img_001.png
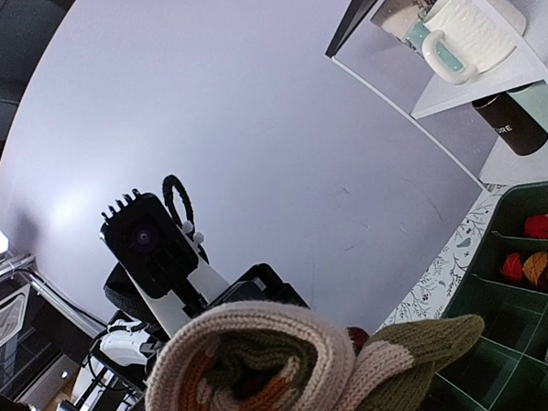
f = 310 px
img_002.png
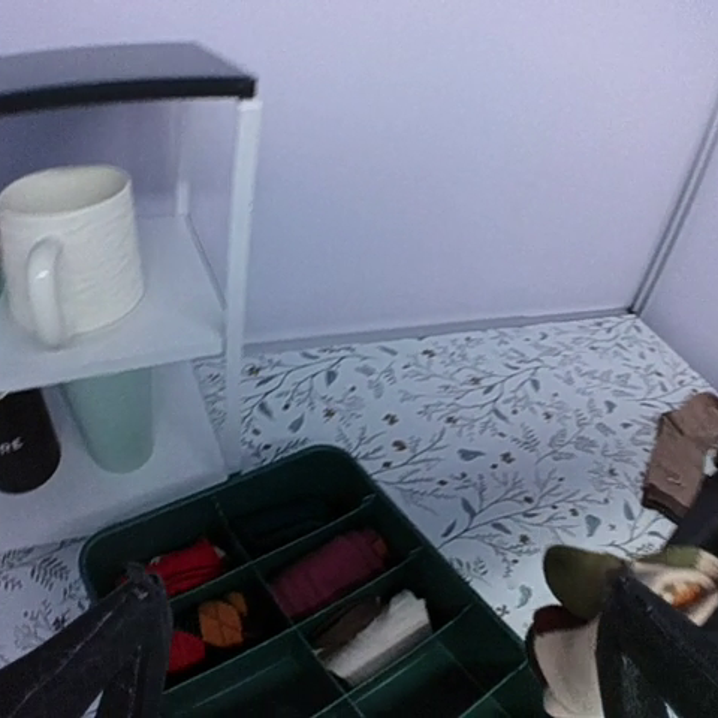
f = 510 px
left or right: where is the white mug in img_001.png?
Right.

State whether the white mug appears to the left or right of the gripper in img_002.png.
Left.

